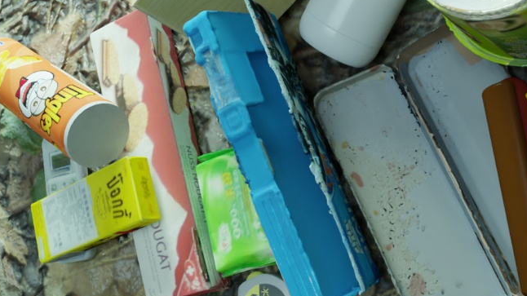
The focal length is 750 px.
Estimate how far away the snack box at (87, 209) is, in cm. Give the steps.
Opposite edges: (34, 231), (153, 185)
Actual span across the view ≈ 11.8 cm
Span in pixels = √((153 − 34)² + (231 − 185)²) = 128 px
Distance from the camera = focal length × actual span ÷ span in pixels = 750 × 11.8 ÷ 128 = 69.1 cm
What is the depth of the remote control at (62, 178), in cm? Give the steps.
Opposite edges: (52, 143), (64, 263)
Actual span across the view ≈ 12.2 cm
Span in pixels = √((64 − 52)² + (263 − 143)²) = 121 px
Distance from the camera = focal length × actual span ÷ span in pixels = 750 × 12.2 ÷ 121 = 75.6 cm
